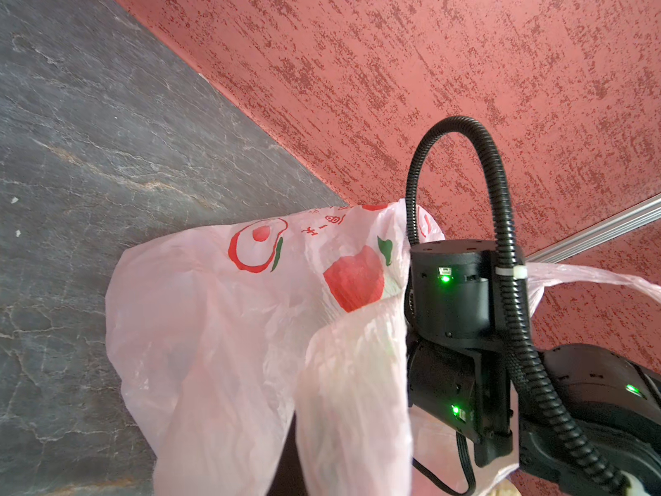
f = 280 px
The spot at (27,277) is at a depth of 7.7in.
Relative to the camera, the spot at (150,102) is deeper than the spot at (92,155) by 3.6in.
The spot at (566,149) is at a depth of 23.5in.
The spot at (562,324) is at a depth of 28.3in.
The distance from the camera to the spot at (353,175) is 25.3in.
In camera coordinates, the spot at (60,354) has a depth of 7.5in.
